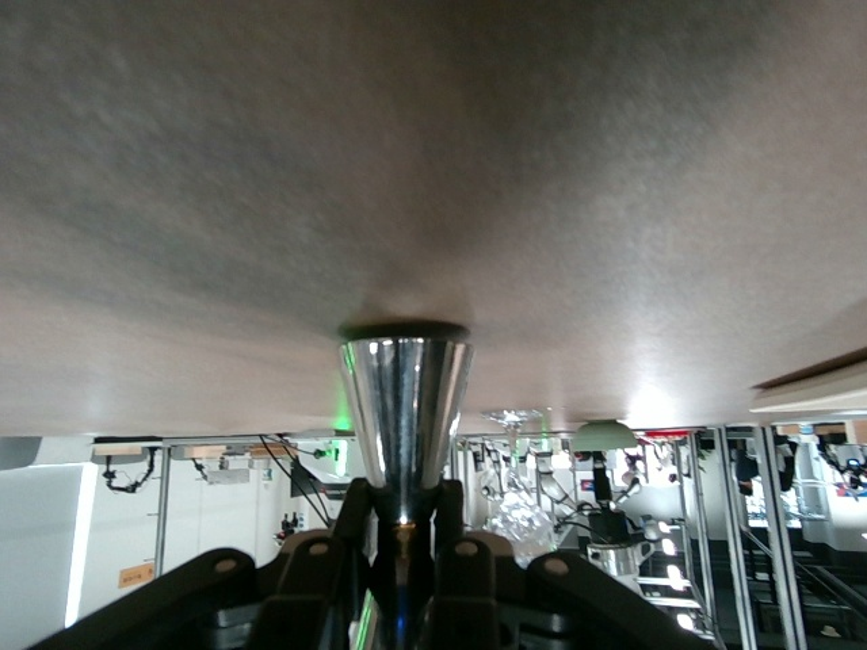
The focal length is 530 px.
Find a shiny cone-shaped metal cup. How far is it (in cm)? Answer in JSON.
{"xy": [404, 382], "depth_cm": 13.3}
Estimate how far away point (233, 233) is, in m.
0.071
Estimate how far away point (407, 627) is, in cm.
13.1
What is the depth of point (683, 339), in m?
0.166
